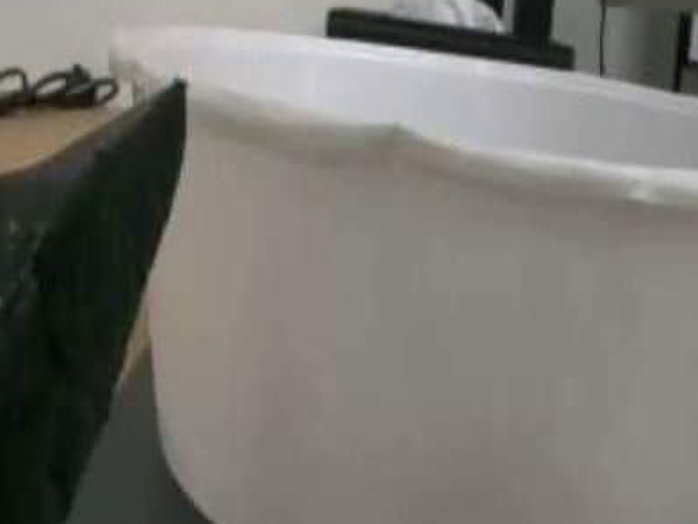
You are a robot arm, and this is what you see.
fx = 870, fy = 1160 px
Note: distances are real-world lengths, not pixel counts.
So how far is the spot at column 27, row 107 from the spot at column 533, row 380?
63.8 centimeters
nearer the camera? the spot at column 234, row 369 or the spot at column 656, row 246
The spot at column 656, row 246
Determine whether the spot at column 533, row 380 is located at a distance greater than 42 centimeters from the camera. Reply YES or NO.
NO
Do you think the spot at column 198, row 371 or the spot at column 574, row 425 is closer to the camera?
The spot at column 574, row 425
